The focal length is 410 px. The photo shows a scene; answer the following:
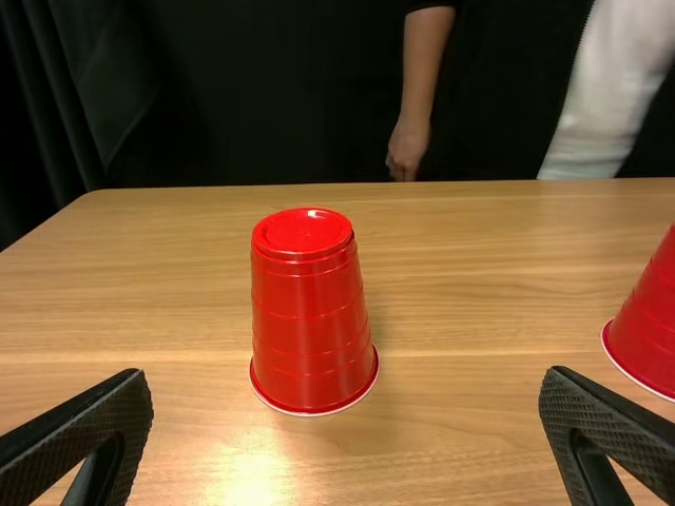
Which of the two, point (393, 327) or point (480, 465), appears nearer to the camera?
point (480, 465)

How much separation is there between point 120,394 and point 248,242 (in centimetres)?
40.4

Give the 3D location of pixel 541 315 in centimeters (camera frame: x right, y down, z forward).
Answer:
(17.0, 5.5, 34.7)

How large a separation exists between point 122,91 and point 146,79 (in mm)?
38

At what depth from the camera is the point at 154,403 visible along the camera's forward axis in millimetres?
279

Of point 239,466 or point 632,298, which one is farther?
point 632,298

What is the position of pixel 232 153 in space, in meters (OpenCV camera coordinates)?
(-0.178, -0.160, 0.675)

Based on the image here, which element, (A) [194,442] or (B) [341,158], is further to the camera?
(B) [341,158]

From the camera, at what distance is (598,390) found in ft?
0.232

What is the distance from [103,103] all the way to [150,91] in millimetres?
71

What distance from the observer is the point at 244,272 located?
0.416 m

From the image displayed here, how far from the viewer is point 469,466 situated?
235mm

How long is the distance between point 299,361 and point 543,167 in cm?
56.9

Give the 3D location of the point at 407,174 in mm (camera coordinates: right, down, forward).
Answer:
(108, -124, 670)

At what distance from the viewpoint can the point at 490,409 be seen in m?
0.268

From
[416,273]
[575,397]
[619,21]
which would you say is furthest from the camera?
[619,21]

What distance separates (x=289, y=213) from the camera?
0.885 ft

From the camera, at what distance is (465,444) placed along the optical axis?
9.71 inches

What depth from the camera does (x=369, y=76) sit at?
2.124ft

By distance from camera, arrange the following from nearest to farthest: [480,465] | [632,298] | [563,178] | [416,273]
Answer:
[480,465] → [632,298] → [416,273] → [563,178]

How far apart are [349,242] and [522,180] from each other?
0.463 metres

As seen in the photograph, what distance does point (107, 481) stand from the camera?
0.066 m

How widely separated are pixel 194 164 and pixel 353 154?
265mm
